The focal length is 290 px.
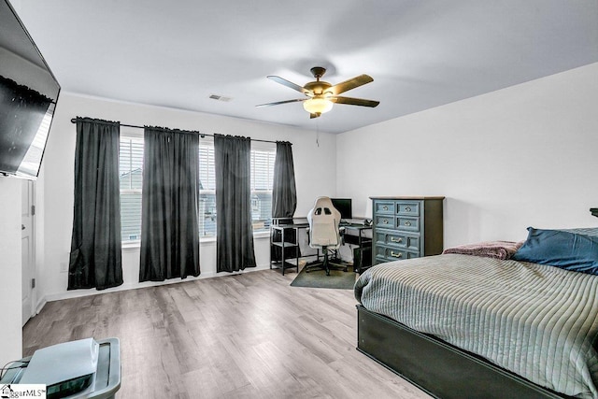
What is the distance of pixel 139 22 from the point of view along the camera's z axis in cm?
208

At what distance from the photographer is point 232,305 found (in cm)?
337

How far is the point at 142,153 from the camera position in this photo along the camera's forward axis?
4.10 metres

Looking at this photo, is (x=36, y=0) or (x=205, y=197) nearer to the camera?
(x=36, y=0)

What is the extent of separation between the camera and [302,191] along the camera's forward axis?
551 centimetres

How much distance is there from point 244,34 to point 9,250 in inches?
79.2

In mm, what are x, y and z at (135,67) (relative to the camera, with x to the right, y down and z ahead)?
(-1572, -1263, 2799)

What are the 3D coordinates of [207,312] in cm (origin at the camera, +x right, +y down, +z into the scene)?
(-98, 122, 314)

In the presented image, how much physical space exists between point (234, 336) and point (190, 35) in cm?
252

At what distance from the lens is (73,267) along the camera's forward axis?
354cm

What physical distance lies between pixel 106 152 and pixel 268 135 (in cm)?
242

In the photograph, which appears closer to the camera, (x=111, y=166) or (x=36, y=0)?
(x=36, y=0)

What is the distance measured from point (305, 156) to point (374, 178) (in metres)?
1.35

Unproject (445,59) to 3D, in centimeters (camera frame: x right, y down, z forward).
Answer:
(132, -127, 264)

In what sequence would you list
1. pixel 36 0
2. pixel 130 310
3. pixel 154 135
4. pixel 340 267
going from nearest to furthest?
1. pixel 36 0
2. pixel 130 310
3. pixel 154 135
4. pixel 340 267

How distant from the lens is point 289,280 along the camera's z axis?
434 cm

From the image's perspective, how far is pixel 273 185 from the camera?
5133mm

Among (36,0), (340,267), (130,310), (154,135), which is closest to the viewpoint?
(36,0)

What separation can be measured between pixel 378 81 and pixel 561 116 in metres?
1.82

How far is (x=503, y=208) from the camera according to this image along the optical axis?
3.37m

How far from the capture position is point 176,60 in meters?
2.66

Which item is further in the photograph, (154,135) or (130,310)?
(154,135)

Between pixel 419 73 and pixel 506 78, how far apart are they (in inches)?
37.9
